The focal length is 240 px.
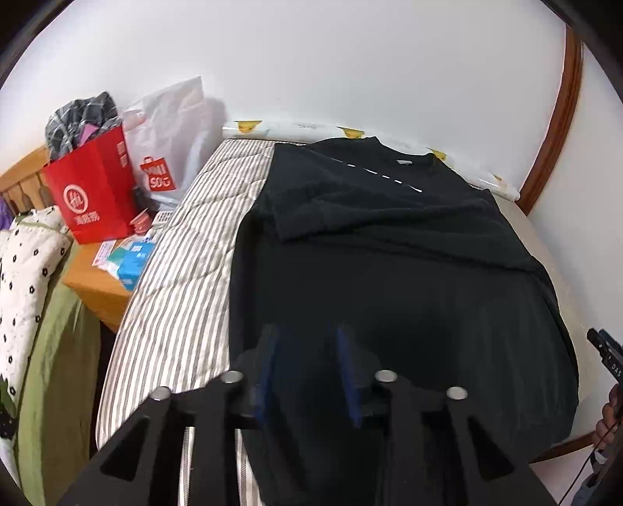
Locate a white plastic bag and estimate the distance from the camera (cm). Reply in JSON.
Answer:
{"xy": [171, 132], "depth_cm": 38.1}

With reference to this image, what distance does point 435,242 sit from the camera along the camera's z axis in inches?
11.26

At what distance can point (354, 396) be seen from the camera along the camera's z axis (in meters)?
0.071

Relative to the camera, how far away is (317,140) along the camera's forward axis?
18.63 inches

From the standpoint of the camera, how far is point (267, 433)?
0.142m

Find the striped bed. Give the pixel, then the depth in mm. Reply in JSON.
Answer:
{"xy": [183, 273], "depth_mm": 233}

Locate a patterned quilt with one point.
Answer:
(23, 273)

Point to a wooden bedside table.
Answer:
(97, 288)

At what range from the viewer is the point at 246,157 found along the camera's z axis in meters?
0.410

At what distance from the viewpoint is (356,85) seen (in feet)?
1.356

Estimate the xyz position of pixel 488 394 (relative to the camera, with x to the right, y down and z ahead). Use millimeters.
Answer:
(191, 133, 171)

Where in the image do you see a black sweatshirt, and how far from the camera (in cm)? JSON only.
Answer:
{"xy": [389, 273], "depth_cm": 25.4}

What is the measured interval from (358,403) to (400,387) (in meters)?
0.015

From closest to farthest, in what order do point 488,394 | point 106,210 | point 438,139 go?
point 488,394 → point 106,210 → point 438,139

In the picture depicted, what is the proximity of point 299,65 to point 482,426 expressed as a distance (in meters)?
0.599

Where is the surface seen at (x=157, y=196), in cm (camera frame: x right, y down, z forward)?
(-36.5, -17.4, 48.3)

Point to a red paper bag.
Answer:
(97, 195)

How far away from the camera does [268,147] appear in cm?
45.1

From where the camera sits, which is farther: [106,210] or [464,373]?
[106,210]

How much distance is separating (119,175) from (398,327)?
0.604 meters

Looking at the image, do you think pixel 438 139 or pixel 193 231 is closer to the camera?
pixel 193 231

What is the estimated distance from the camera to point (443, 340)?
0.207 m
